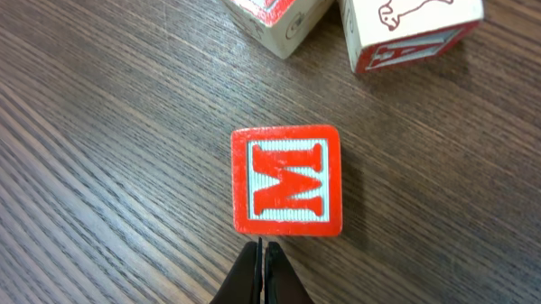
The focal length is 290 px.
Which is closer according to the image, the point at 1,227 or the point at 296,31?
the point at 296,31

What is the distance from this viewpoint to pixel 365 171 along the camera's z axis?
106 millimetres

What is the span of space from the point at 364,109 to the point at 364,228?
4.3cm

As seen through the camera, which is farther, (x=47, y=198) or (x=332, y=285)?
(x=47, y=198)

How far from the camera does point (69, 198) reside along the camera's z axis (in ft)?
0.423

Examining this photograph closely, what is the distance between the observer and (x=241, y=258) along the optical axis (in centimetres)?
7.9

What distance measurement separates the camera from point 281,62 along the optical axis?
111mm

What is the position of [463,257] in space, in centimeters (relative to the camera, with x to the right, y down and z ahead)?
(6.5, 3.6, 10.0)

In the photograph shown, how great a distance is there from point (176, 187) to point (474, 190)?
109mm

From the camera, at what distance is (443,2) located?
2.88 inches

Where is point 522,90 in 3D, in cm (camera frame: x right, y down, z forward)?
(8.2, -2.0, 9.7)

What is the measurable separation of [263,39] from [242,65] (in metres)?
0.017

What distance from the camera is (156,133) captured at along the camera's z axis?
0.396 feet

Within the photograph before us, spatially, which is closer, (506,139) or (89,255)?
(506,139)

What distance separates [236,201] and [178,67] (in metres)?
0.066

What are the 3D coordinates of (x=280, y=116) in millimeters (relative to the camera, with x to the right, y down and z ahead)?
(4, -13, 111)

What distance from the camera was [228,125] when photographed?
0.115m

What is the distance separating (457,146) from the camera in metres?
0.100

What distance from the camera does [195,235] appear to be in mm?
118

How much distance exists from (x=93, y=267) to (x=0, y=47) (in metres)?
0.114

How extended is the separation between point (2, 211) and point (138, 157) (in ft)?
0.258
